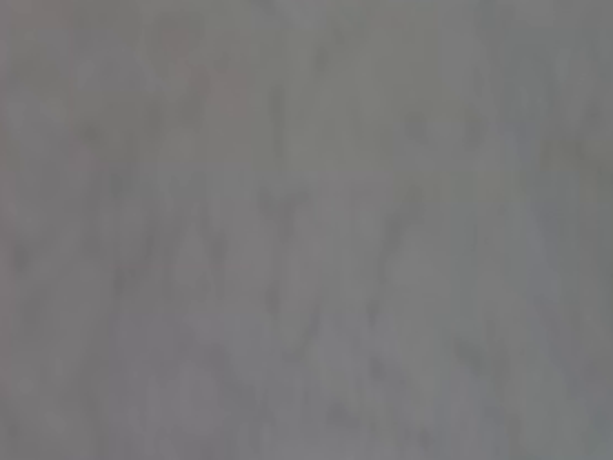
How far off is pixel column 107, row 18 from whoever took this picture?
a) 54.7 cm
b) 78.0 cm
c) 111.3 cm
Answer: a)
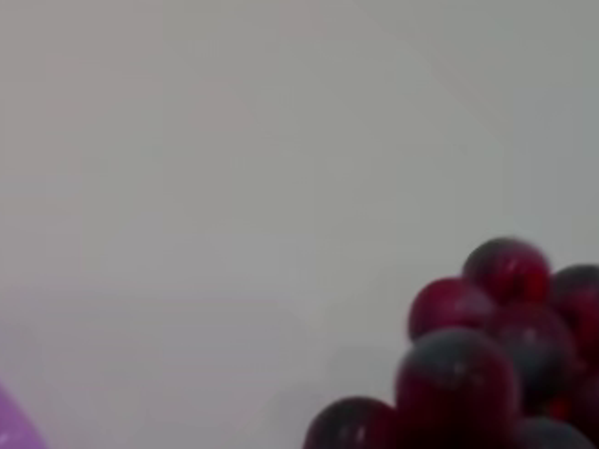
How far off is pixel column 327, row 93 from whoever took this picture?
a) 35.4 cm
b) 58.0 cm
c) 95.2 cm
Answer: a)
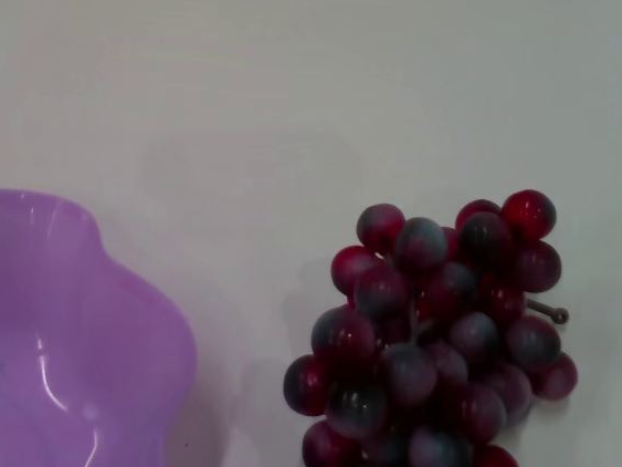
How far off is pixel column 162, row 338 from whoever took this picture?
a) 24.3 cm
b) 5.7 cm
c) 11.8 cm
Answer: a)
